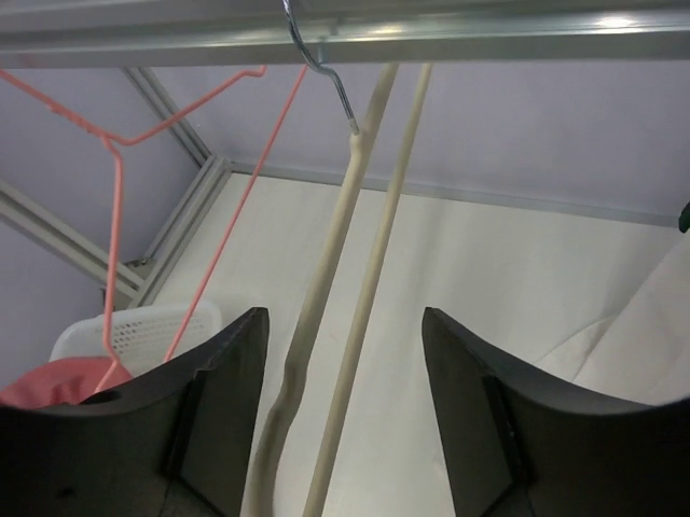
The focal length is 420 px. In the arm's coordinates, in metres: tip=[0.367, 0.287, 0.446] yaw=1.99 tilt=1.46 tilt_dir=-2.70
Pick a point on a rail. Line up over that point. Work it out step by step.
Rail: pixel (431, 43)
Spot straight below the gripper: (442, 475)
Error right in the picture ~ 0.043 m (measured in the arm's xy plane; from this camera angle, the point appears left of the landing spot)
Error up in the picture ~ 0.065 m
Picture right, in the arm's axes = (cos(yaw), sin(yaw)) = (cos(1.99), sin(1.99)) = (-0.407, 0.913)
Picture up, in the arm's axes = (-sin(yaw), cos(yaw)) = (-0.913, -0.407)
Move = error right * picture right + error up * picture up = 0.043 * (-0.407, 0.913) + 0.065 * (-0.913, -0.407) = (-0.077, 0.013) m
Target = tip + move = (0.367, 0.287) + (-0.077, 0.013) = (0.290, 0.300) m
Distance to move = sqrt((-0.077)**2 + 0.013**2) = 0.078 m
Already lined up (within 0.02 m)? 0.078 >= 0.02, so no
